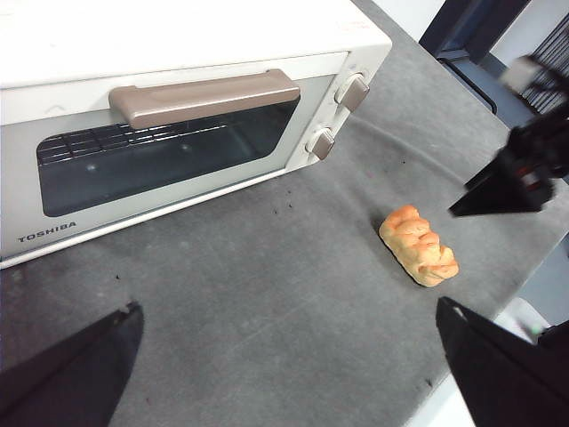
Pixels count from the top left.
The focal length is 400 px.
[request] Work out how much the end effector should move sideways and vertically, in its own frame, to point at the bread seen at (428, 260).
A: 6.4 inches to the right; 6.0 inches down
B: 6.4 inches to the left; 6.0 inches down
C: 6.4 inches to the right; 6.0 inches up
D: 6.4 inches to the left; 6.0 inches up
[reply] A: 6.4 inches to the right; 6.0 inches down
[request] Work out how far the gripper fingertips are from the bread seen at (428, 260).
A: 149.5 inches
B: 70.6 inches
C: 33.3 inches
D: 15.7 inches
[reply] D: 15.7 inches
